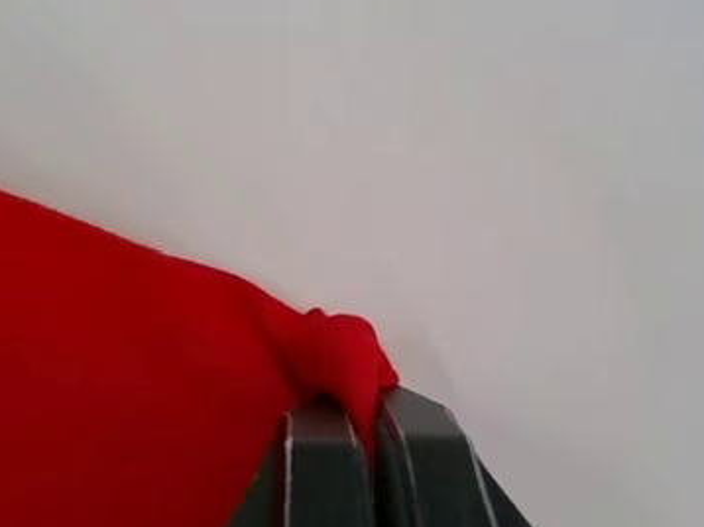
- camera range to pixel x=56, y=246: 0.116 meters
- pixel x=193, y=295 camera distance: 0.110 meters
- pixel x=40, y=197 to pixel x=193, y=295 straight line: 0.033 meters
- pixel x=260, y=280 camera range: 0.110 meters
